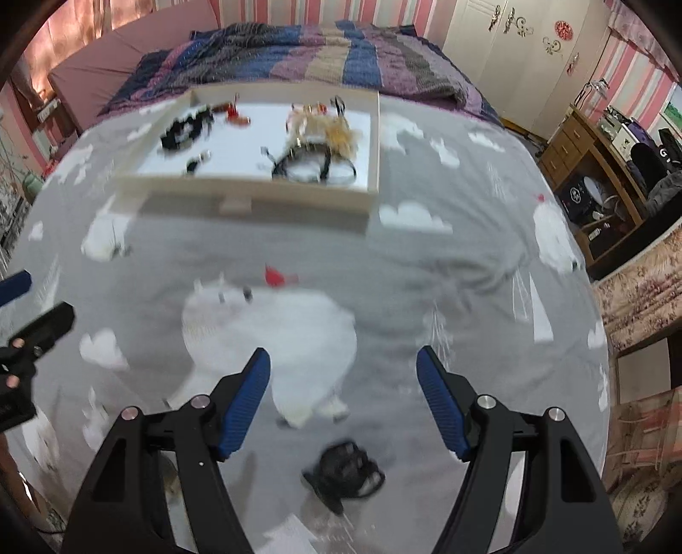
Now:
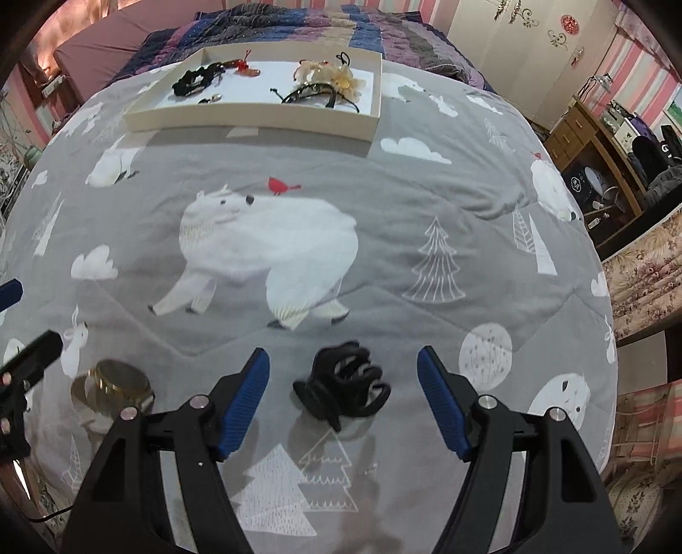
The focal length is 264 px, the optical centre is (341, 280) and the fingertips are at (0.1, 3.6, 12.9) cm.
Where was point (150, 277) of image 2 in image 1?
[159, 372]
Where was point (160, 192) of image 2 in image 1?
[157, 279]
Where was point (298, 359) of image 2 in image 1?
[305, 450]
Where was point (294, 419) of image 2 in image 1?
[305, 497]
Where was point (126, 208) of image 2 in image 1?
[125, 292]
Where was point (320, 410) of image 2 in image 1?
[326, 494]
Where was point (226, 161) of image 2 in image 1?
[220, 244]
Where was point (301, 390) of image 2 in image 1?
[309, 477]
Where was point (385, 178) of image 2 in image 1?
[383, 261]
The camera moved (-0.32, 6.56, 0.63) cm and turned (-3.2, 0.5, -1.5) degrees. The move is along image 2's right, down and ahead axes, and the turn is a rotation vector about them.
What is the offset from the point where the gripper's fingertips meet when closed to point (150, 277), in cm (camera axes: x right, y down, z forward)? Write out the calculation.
Match in image 1: (159, 372)
Lens distortion: too large to triangulate
Estimated depth ≈ 16.8 cm
Right of the camera ≈ -15.1 cm
Down from the camera ≈ -0.2 cm
From the fingertips = (right, down, depth) − fingertips = (-15.1, -0.2, 16.8) − (0.1, 3.6, 12.9) = (-15.2, -3.8, 3.9) cm
If I closed now, would that point be between the fingertips? no
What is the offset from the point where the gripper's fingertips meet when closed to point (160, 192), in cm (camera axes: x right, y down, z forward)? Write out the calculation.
Match in image 1: (157, 279)
Lens distortion: too large to triangulate
Estimated depth ≈ 19.7 cm
Right of the camera ≈ -17.2 cm
Down from the camera ≈ -8.3 cm
From the fingertips = (right, down, depth) − fingertips = (-17.2, -8.3, 19.7) − (0.1, 3.6, 12.9) = (-17.3, -11.9, 6.8) cm
If I closed now, would that point be between the fingertips? no
